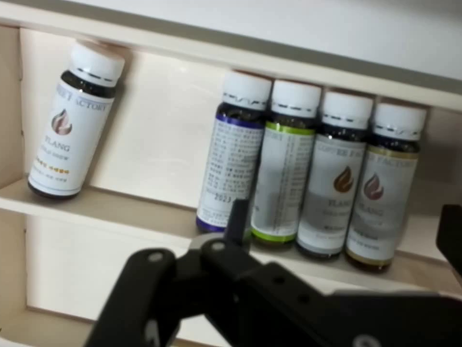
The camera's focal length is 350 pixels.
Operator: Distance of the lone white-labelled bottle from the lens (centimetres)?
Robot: 17
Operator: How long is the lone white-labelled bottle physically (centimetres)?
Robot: 8
